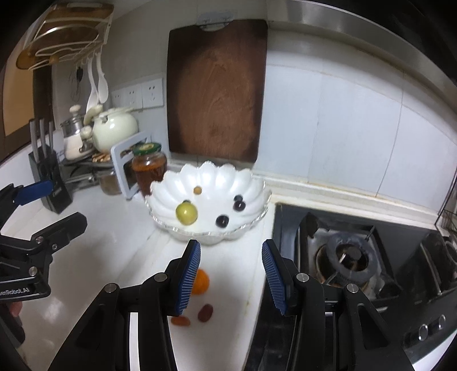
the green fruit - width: 5.0 cm
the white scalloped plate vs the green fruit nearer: The green fruit
